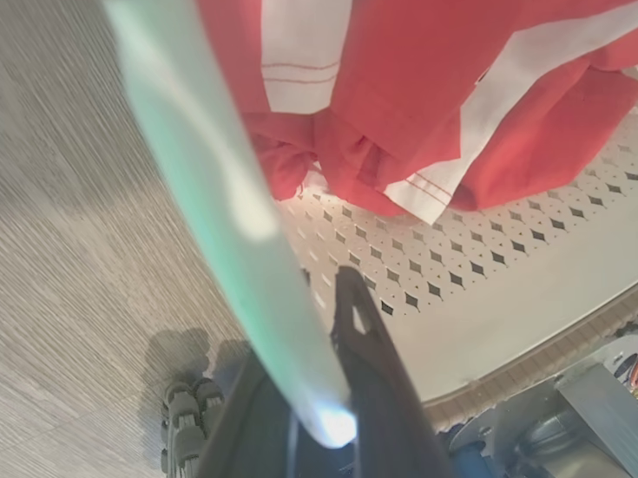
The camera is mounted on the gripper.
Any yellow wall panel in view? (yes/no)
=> No.
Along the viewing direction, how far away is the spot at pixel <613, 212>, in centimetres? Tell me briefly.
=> I'd estimate 20.9 centimetres.
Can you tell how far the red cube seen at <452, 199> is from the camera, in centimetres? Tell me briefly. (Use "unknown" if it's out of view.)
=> unknown
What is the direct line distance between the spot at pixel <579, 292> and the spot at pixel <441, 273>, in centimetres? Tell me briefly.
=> Looks like 6.6 centimetres.
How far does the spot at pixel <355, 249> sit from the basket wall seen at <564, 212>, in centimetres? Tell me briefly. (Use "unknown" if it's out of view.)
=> It comes to 11.1 centimetres.
